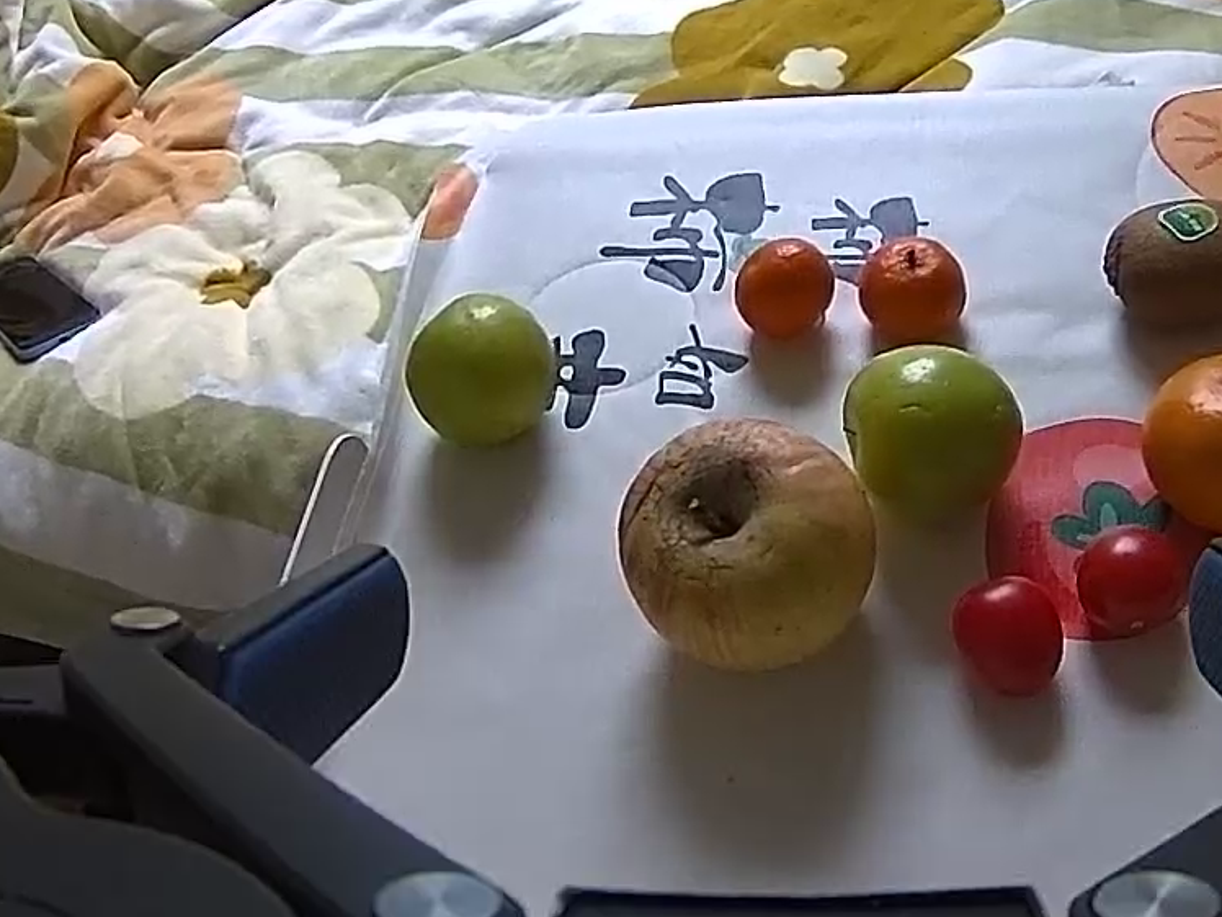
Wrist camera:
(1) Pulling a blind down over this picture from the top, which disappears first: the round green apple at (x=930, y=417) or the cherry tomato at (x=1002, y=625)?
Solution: the round green apple
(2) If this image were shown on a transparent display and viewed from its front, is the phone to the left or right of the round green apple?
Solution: left
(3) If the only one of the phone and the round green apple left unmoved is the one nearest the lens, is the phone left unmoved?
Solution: no
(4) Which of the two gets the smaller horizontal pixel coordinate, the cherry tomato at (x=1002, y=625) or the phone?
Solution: the phone
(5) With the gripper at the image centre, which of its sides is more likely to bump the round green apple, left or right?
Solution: right
